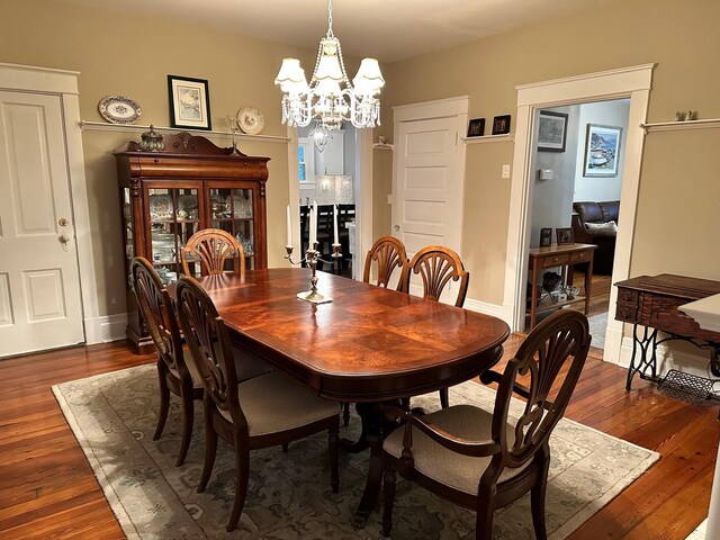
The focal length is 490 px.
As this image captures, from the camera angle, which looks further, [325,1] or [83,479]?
[325,1]

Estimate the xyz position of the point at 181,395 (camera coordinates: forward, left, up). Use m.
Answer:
(2.26, 0.82, -0.58)

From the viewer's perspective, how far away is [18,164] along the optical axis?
3596 millimetres

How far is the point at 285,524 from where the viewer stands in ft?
6.36

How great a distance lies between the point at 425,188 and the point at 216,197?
214 centimetres

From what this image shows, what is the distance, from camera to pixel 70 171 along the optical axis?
3760mm

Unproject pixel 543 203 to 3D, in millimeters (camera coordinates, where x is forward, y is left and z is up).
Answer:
(5102, -1905, 693)

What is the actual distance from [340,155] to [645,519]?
8.10m

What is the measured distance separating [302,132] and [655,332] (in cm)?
713

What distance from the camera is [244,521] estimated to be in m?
1.95

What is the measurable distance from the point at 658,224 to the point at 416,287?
2604mm

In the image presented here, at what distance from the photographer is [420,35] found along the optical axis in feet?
14.2

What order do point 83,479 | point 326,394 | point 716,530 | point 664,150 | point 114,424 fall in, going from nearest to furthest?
point 716,530
point 326,394
point 83,479
point 114,424
point 664,150

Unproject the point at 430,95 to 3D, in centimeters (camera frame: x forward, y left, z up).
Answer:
(495, -71, 176)

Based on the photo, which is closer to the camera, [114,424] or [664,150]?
[114,424]

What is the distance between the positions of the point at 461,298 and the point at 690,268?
5.92ft

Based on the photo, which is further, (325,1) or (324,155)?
(324,155)

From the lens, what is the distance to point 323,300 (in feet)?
8.19

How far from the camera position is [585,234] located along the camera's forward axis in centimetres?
741

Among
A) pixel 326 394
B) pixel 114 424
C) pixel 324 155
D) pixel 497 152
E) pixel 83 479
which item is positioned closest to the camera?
pixel 326 394

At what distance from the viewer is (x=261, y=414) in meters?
1.93

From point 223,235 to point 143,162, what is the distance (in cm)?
88

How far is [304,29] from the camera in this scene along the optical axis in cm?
422
